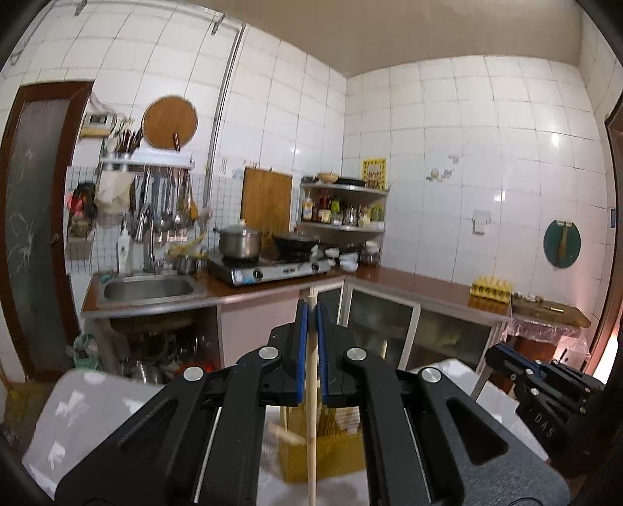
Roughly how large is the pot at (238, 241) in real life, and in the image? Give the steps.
Real size ≈ 24.0 cm
Edge pixels: (218, 244), (261, 236)
Size in pixels = √((261 - 218)² + (244 - 236)²) = 44 px
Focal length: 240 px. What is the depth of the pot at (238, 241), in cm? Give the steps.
Distance from the camera = focal length · real size / size in pixels = 240 · 24.0 / 44 = 130.9 cm
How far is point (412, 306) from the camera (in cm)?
125.0
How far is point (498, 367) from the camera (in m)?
0.13
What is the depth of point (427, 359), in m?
1.22
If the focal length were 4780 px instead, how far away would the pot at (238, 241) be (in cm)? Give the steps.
Distance from the camera = focal length · real size / size in pixels = 4780 · 24.0 / 44 = 2607.3 cm
